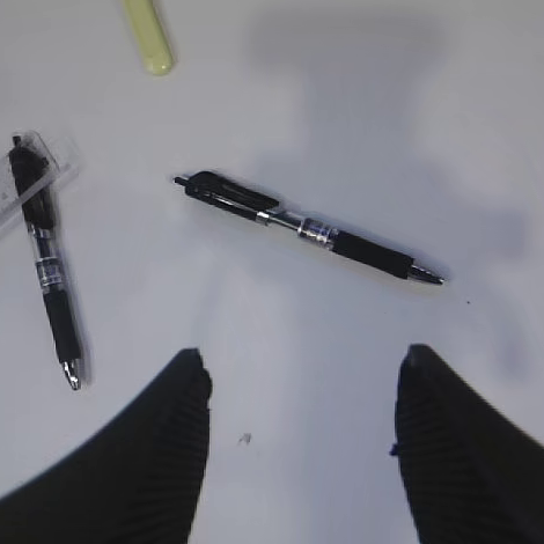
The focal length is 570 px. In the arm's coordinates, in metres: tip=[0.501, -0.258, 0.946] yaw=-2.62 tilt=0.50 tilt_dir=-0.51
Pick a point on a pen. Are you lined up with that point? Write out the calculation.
Pen: pixel (210, 188)
Going straight down, the gripper lands at: (379, 295)
Error right in the image ≈ -0.087 m
Error up in the image ≈ 0.055 m
Image right, in the arm's axes = (cos(yaw), sin(yaw)) = (cos(-2.62), sin(-2.62)) = (-0.867, -0.498)
Image up, in the arm's axes = (-sin(yaw), cos(yaw)) = (0.498, -0.867)
Move = error right × image right + error up × image up = -0.087 × (-0.867, -0.498) + 0.055 × (0.498, -0.867) = (0.103, -0.004) m
New position = tip + move = (0.501, -0.258) + (0.103, -0.004) = (0.604, -0.262) m
Distance to move = √(0.103² + (-0.004)²) = 0.103 m
Lined up (within 0.02 m)? 0.103 ≥ 0.02, so no
